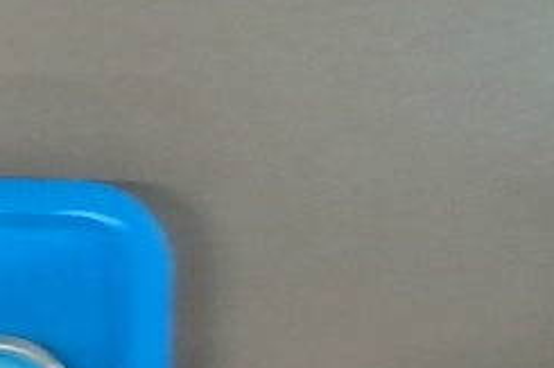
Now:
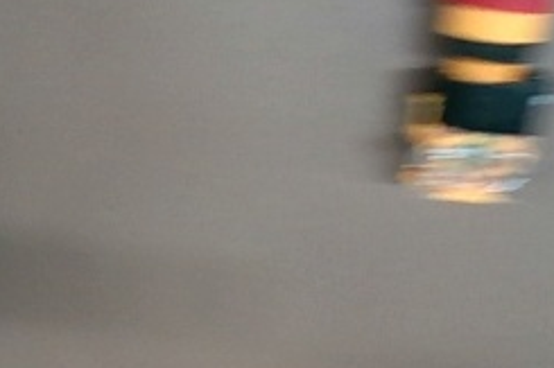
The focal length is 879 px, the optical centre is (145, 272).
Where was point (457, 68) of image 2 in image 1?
out of view
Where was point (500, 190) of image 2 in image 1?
out of view
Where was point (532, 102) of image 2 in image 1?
out of view
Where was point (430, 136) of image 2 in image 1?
out of view
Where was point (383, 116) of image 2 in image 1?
out of view
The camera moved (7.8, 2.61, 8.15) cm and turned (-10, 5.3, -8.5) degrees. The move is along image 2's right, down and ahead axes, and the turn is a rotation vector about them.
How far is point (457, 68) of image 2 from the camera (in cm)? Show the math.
Match in image 1: out of view, so can't triangulate
Depth ≈ 28.0 cm
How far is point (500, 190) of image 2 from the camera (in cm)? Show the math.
Match in image 1: out of view, so can't triangulate
Depth ≈ 29.0 cm
